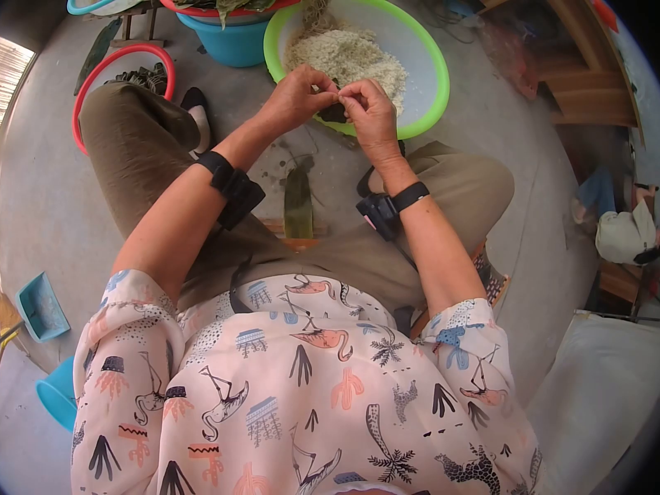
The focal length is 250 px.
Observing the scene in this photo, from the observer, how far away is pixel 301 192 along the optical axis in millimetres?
767

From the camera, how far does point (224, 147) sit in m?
0.24

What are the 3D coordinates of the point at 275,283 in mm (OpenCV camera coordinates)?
(-64, 42, 291)

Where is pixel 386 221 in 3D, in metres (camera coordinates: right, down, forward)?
(0.078, -0.035, 0.344)

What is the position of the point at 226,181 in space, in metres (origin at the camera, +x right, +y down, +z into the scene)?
(-0.109, -0.070, 0.247)

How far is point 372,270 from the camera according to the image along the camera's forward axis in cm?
37.9

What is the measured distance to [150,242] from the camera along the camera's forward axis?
19.2cm

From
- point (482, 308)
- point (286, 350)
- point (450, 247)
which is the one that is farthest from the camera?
point (450, 247)

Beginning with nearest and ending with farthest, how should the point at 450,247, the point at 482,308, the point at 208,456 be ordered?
the point at 208,456 < the point at 482,308 < the point at 450,247

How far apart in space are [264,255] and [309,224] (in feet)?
1.28

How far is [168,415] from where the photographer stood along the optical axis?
110 millimetres

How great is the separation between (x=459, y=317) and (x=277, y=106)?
333 millimetres

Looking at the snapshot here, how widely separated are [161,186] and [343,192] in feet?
1.99

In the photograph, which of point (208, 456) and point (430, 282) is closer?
point (208, 456)

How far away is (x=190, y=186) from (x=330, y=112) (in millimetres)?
229

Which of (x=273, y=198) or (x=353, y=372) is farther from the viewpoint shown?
(x=273, y=198)

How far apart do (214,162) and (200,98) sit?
578mm

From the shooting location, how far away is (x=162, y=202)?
0.21m

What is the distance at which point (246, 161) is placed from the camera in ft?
0.86

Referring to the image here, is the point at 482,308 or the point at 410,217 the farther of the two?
the point at 410,217

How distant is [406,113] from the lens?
51.8 centimetres

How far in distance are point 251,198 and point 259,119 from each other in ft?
0.34

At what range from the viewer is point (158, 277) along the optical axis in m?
0.20
